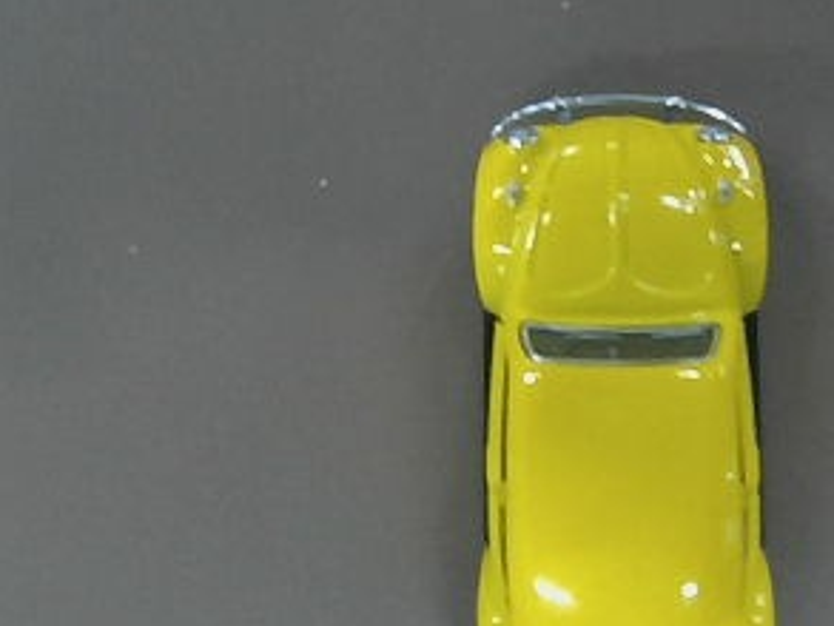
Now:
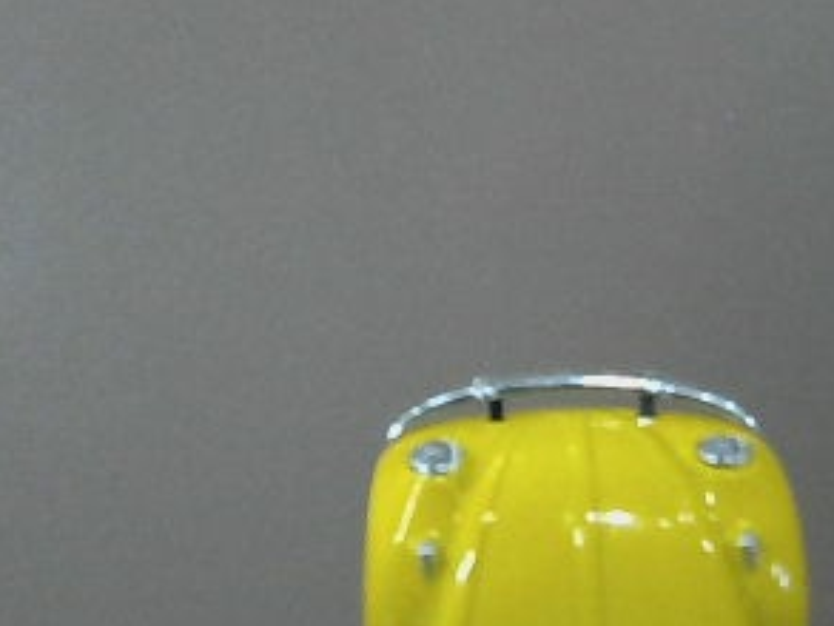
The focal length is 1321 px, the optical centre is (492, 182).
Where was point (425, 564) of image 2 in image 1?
moved
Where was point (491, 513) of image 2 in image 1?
moved
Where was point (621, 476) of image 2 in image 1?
moved
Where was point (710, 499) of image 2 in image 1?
moved
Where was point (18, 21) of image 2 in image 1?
out of view
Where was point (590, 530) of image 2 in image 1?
moved
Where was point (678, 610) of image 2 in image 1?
moved
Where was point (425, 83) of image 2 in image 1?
out of view
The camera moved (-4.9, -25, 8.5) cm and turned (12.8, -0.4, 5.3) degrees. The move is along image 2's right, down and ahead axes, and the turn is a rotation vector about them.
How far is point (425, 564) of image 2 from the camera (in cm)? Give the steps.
Match in image 1: it moved, so can't triangulate
Estimated depth ≈ 13.2 cm
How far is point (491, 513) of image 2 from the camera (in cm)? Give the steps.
Match in image 1: it moved, so can't triangulate
Estimated depth ≈ 12.9 cm
